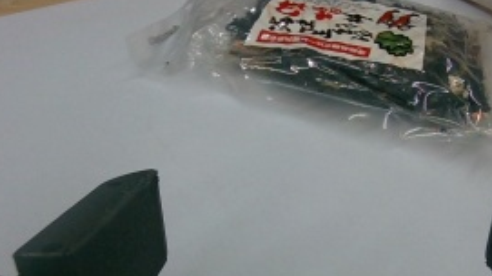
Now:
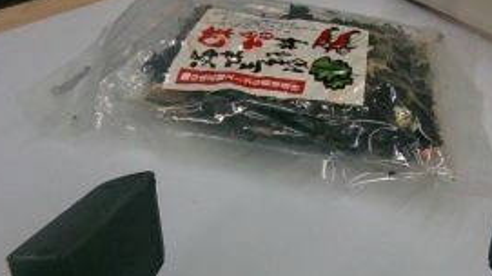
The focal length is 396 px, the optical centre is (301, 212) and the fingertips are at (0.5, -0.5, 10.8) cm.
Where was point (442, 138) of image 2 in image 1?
[490, 106]
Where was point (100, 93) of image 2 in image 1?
[193, 42]
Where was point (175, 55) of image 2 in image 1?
[256, 19]
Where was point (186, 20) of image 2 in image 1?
out of view
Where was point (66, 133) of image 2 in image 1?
[160, 74]
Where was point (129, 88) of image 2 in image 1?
[216, 42]
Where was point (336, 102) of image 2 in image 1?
[398, 66]
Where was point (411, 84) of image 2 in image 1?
[464, 59]
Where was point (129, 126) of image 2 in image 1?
[215, 72]
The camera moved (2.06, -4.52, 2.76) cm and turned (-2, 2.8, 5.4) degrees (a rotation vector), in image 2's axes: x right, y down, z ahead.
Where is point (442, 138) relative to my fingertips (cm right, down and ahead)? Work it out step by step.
In image 1: (490, 106)
Lens distortion: small
With the camera's turn undone = (490, 106) rotated by (2, -2.8, -5.4) degrees = (457, 77)
Parallax in y = 77 - 138 = -61 px
Pixels from centre = 77 - 212 = -135 px
Depth = (focal length · move down - pixels from centre · move ahead) / parallax = (396 · (-4.52) - (-135) · 2.76) / (-61) = (-1789.92 - (-372.6)) / (-61) = -1417.32 / (-61) = 23.2 cm
Right of the camera = (x - centre x) · depth / focal length = (442 - 301) · 23.2 / 396 = 8.3 cm
Down from the camera = (y - centre y) · depth / focal length = (138 - 212) · 23.2 / 396 = -4.3 cm
From the fingertips = (right, down, depth) - fingertips = (8.3, -4.3, 23.2) - (0.5, -0.5, 10.8) = (7.8, -3.8, 12.4) cm
Between the fingers? no
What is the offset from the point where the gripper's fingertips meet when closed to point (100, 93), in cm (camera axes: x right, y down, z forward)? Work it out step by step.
In image 1: (193, 42)
Lens distortion: small
With the camera's turn undone = (193, 42) rotated by (2, -2.8, -5.4) degrees = (153, 35)
Parallax in y = 35 - 93 = -58 px
Pixels from centre = 35 - 212 = -177 px
Depth = (focal length · move down - pixels from centre · move ahead) / parallax = (396 · (-4.52) - (-177) · 2.76) / (-58) = (-1789.92 - (-488.52)) / (-58) = -1301.4 / (-58) = 22.4 cm
Right of the camera = (x - centre x) · depth / focal length = (100 - 301) · 22.4 / 396 = -11.4 cm
Down from the camera = (y - centre y) · depth / focal length = (93 - 212) · 22.4 / 396 = -6.7 cm
From the fingertips = (right, down, depth) - fingertips = (-11.4, -6.7, 22.4) - (0.5, -0.5, 10.8) = (-11.9, -6.2, 11.6) cm
Between the fingers? no
